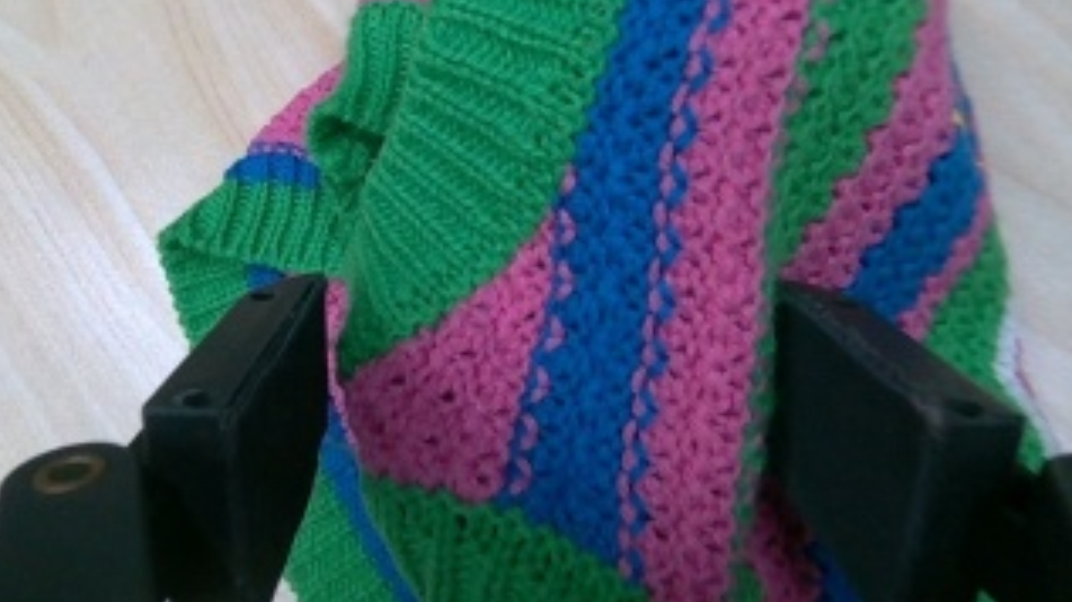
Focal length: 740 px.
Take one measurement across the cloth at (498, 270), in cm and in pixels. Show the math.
True size ≈ 14.1 cm
Edge pixels: (167, 270), (1006, 270)
Size in the image = 1006 − 167 = 839 px
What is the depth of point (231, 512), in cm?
6.9
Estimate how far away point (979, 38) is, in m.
0.139
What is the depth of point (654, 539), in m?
0.082
